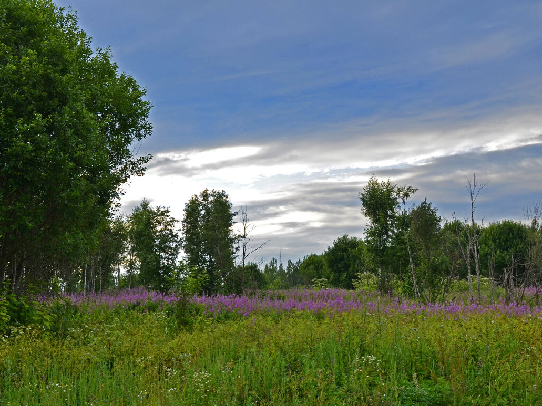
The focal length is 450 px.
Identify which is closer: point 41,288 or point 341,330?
point 341,330

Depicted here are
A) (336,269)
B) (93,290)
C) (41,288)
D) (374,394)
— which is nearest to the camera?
(374,394)

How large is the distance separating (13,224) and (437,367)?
9082 millimetres

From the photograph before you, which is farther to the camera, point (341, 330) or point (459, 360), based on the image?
point (341, 330)

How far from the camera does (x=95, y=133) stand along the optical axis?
1155 cm

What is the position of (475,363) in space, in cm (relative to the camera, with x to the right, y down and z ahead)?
(300, 236, 667)

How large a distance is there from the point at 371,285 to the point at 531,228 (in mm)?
8135

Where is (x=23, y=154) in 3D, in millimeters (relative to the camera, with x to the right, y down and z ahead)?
(-5394, -1053, 9685)

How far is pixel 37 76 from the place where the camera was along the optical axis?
10.4 m

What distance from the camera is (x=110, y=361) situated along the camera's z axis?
23.9 feet

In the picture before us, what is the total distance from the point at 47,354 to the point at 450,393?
616 centimetres

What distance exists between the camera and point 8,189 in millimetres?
10444

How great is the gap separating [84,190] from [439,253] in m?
13.0

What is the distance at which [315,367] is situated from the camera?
6377 mm

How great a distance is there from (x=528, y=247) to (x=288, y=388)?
656 inches

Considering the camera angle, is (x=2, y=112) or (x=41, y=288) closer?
(x=2, y=112)

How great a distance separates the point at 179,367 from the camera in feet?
22.8

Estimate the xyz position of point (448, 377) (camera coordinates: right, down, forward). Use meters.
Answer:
(2.37, 2.35, 6.07)

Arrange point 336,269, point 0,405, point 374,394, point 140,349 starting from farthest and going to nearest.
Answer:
point 336,269 → point 140,349 → point 0,405 → point 374,394

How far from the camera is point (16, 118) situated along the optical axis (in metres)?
10.0

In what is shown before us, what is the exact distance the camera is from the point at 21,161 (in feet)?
31.9

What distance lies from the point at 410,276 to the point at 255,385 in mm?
16952

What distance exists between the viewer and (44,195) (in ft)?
35.0
